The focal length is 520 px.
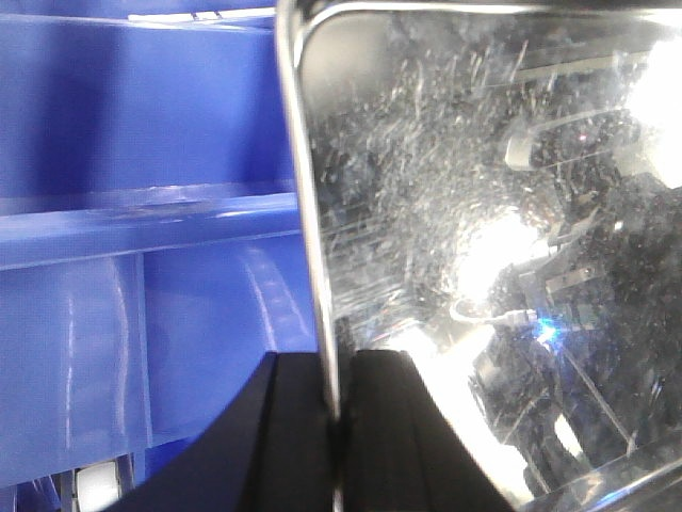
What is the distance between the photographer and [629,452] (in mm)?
194

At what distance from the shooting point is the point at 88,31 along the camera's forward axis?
432 mm

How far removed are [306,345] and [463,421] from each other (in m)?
0.180

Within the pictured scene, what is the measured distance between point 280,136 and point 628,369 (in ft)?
1.477

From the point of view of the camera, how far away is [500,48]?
144mm

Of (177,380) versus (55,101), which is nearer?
(177,380)

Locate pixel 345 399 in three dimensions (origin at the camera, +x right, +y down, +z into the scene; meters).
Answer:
(0.003, 0.030, 0.094)

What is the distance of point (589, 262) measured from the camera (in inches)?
6.97

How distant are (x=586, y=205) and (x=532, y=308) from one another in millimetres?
40

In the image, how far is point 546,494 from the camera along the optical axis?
0.576 ft

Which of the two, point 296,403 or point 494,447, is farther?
point 494,447

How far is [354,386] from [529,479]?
0.364 feet

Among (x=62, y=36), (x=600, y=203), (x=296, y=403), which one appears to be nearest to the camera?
(x=296, y=403)

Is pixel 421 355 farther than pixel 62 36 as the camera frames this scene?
No

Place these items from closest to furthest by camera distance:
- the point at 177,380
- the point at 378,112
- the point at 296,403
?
the point at 296,403 < the point at 378,112 < the point at 177,380

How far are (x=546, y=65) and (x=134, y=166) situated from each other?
0.450 metres

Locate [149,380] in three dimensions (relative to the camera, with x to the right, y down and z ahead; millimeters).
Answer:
(-96, 79, 285)

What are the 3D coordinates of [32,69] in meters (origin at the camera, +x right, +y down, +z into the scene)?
(-0.237, -0.132, 0.424)

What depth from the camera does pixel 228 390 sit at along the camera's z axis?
1.013 feet

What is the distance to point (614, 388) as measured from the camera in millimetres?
187

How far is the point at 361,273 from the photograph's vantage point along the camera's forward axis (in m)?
0.137

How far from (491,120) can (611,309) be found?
8.7 centimetres

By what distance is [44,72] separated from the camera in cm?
43.0
